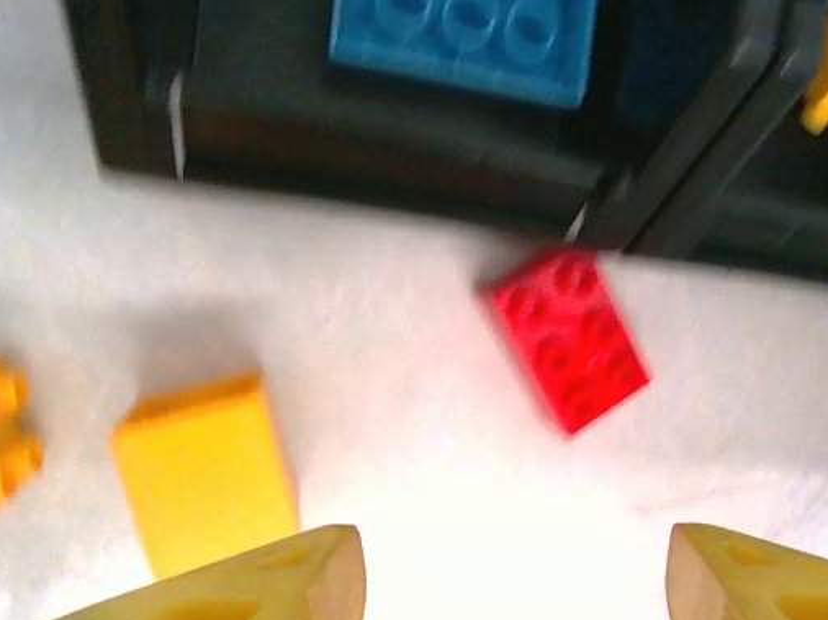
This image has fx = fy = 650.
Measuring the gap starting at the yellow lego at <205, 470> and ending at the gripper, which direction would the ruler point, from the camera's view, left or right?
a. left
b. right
b
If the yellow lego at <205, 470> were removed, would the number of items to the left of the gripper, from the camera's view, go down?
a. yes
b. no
a
